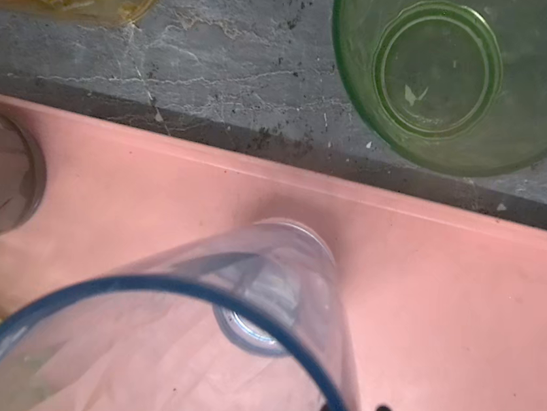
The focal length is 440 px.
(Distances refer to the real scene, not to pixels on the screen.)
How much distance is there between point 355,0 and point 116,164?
0.157 meters

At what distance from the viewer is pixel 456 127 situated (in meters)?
0.199

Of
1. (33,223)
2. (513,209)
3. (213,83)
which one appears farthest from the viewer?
(33,223)

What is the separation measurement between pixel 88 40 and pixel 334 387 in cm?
21.7

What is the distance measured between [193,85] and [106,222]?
7.9 centimetres

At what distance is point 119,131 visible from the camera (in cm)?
23.5

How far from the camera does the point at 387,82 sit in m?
0.206

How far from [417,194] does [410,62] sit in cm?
6.1

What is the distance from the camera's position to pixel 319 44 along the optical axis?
0.701 ft

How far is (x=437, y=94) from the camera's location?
0.661 feet

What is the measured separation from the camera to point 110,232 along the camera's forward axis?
0.247 m

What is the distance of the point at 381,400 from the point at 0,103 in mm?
235

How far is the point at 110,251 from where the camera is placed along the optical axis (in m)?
0.249

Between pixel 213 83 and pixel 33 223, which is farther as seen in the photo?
pixel 33 223

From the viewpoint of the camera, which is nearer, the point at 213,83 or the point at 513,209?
the point at 513,209

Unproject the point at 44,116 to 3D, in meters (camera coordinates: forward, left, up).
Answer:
(0.247, 0.112, 0.043)

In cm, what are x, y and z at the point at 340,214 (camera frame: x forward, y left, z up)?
(21.8, -3.4, -0.4)

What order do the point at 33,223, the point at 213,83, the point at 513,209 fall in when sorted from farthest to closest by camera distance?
1. the point at 33,223
2. the point at 213,83
3. the point at 513,209

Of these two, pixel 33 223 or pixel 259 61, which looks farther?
pixel 33 223

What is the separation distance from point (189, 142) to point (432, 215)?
0.397 ft

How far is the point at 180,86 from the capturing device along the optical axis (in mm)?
232

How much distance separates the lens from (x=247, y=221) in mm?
230

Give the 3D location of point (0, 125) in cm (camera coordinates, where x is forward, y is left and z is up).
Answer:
(23.3, 12.3, 3.7)
